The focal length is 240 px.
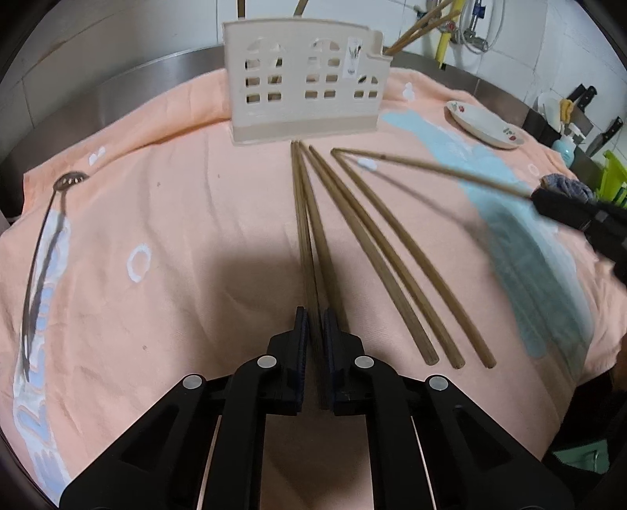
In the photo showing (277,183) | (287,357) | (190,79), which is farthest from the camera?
(190,79)

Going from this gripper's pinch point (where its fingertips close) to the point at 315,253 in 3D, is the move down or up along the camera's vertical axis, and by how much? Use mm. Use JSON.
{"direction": "up", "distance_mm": 35}

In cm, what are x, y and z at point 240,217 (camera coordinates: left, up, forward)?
(5.6, 2.7, 17.0)

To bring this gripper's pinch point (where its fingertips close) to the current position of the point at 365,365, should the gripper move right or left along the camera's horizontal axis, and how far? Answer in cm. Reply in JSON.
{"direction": "right", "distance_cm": 1.8}

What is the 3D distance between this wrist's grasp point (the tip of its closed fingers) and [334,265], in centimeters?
3.7

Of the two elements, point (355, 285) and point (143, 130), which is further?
point (143, 130)

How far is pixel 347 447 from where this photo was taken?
3.45 inches

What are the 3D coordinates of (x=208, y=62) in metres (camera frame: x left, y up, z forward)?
(0.141, 0.253, 0.219)

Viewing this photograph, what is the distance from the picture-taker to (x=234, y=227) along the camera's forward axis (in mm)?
163

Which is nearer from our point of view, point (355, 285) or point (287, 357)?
point (287, 357)

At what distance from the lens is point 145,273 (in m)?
0.13

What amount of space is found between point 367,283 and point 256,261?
0.07 meters

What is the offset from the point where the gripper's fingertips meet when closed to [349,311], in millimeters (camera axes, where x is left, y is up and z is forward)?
(-19, 2, 2)

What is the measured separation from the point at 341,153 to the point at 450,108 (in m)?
0.32

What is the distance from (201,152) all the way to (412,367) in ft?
0.89

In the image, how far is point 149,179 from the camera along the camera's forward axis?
0.19 meters

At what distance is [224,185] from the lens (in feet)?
0.63

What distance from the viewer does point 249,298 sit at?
0.13 m

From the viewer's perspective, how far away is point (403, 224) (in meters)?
0.18

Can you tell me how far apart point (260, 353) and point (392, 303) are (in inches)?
3.16

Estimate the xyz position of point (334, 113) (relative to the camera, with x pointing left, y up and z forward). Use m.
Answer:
(-0.022, 0.162, 0.246)

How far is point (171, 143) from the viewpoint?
0.24m

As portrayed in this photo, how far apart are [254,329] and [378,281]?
0.260ft

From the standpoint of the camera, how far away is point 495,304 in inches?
5.51

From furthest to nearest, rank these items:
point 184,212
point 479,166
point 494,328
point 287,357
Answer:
point 479,166, point 184,212, point 494,328, point 287,357

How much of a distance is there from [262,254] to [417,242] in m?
0.11

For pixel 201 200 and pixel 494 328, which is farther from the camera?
pixel 201 200
